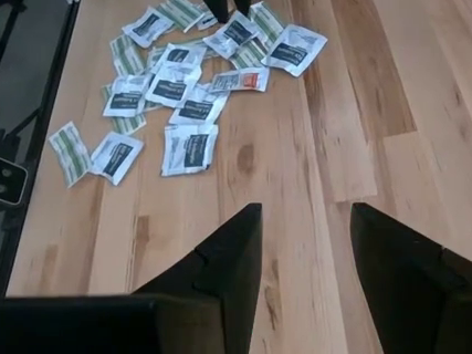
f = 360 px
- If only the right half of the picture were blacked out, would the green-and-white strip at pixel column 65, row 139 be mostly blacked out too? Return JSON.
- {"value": "no"}
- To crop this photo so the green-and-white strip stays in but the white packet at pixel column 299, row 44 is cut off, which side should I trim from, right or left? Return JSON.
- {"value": "right"}
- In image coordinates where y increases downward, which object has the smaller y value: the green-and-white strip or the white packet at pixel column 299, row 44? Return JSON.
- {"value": "the white packet"}
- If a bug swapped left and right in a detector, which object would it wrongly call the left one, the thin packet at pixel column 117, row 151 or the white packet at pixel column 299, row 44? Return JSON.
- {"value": "the white packet"}
